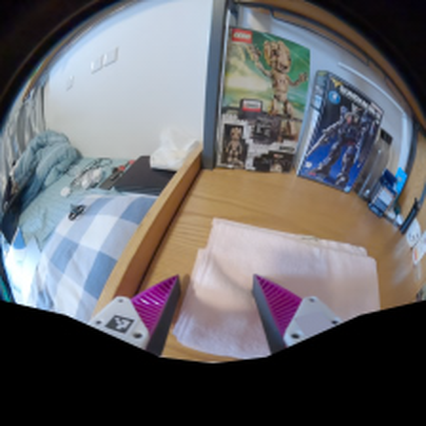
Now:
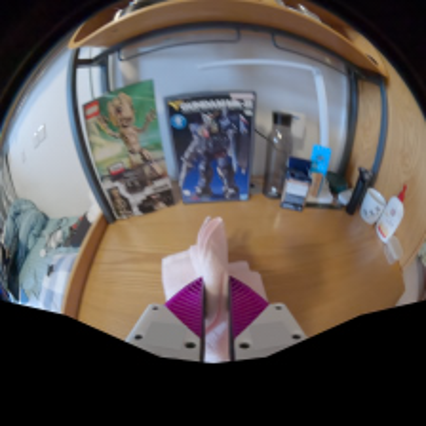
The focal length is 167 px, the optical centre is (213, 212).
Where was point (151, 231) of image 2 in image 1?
[270, 191]
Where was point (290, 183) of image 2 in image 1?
[383, 190]
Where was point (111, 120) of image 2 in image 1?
[264, 56]
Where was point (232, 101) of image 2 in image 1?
[371, 108]
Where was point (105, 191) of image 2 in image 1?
[222, 126]
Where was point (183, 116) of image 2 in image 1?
[339, 96]
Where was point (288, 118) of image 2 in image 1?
[390, 139]
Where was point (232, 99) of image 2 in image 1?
[371, 107]
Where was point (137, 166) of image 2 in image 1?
[276, 115]
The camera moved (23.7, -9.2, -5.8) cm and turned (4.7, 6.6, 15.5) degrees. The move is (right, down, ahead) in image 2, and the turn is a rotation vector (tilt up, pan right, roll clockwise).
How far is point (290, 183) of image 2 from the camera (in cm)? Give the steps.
Same point in image 1: (383, 190)
Lens distortion: too large to triangulate
Depth ≈ 39.6 cm
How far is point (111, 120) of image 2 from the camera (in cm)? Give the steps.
Same point in image 1: (264, 56)
Lens distortion: too large to triangulate
Depth ≈ 29.4 cm
